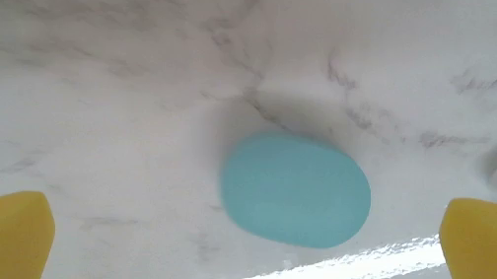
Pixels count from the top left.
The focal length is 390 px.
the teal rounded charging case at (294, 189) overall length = 59 millimetres
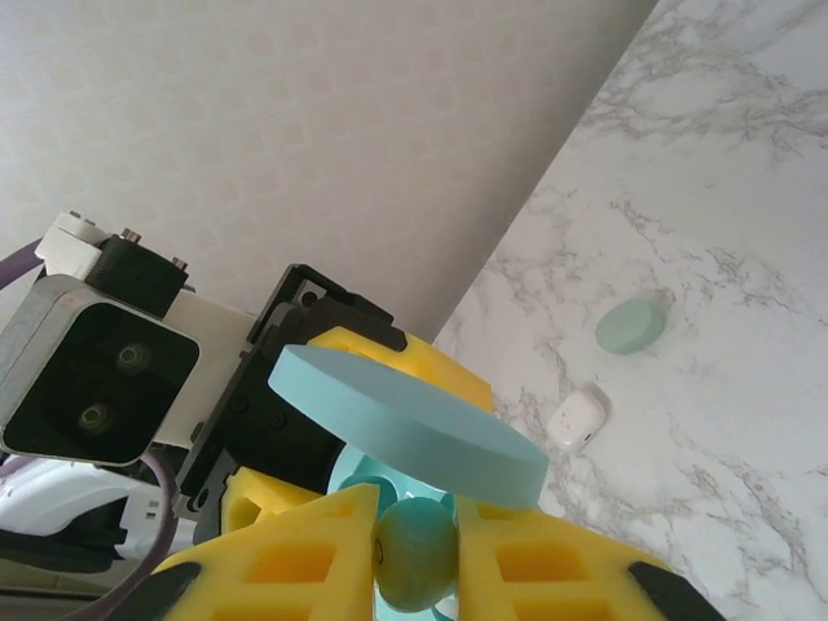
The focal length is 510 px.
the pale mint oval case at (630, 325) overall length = 65 millimetres
